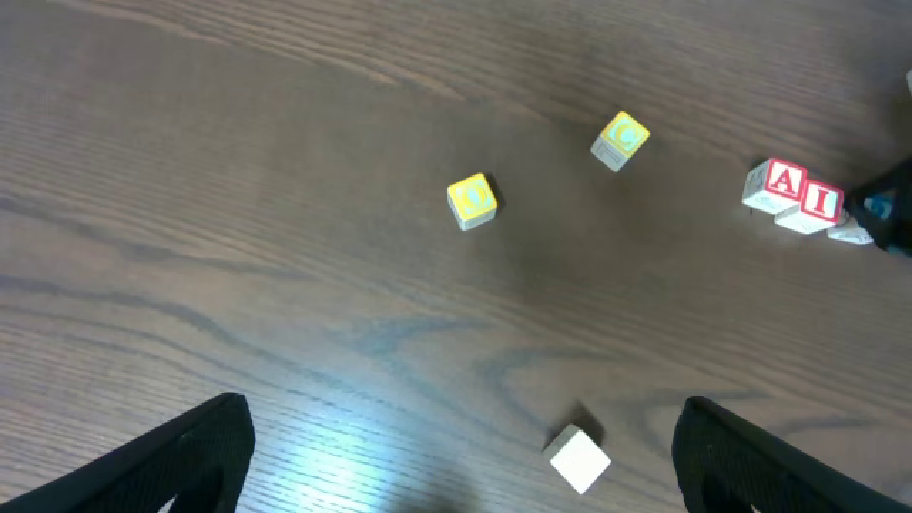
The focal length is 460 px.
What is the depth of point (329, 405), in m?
0.34
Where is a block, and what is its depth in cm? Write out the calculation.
Pixel: (574, 455)
Edges: (561, 473), (592, 442)
Span in pixels = sqrt((592 - 561)**2 + (473 - 442)**2) = 44 px
Real span ~ 3.0 cm
Depth = focal length * real span / span in pixels = 460 * 3.0 / 44 = 31.4 cm
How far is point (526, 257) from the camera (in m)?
0.37
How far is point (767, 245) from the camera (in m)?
0.38
